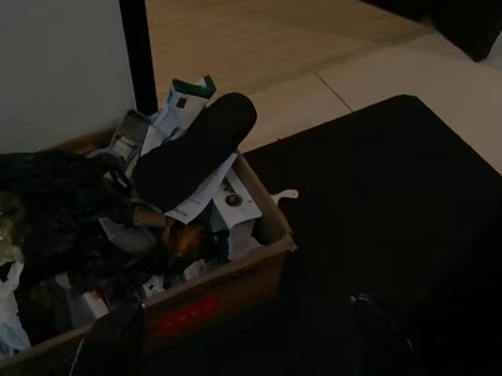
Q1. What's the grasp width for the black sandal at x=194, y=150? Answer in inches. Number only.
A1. 2.8

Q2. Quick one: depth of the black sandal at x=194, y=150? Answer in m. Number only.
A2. 0.707

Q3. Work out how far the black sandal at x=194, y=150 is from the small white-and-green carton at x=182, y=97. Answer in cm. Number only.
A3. 7.3

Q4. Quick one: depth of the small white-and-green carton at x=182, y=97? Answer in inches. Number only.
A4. 27.4

